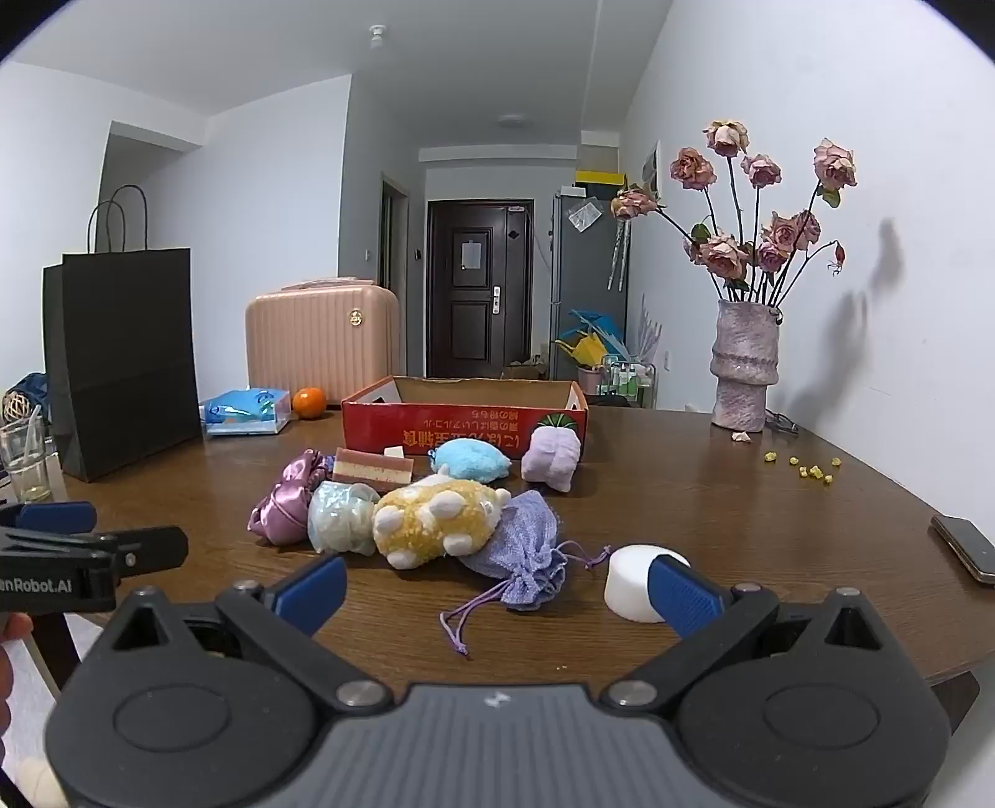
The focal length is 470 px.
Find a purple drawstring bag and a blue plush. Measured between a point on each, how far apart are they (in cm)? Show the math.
Purple drawstring bag: pixel (522, 552), depth ≈ 31.3 cm
Blue plush: pixel (470, 459), depth ≈ 50.3 cm
Offset in the image plane ≈ 7.7 cm
Depth offset = 50.3 - 31.3 = 19.0 cm
Straight-line distance = √(offset in the image plane² + depth offset²) = √(7.7² + 19.0²) = 20.5 cm
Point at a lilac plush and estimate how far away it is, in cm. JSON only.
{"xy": [553, 457], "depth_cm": 47.9}
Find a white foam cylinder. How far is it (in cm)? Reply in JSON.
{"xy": [632, 588], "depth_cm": 28.3}
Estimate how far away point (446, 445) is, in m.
0.527
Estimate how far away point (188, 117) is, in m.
2.251
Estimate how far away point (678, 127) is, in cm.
160.4
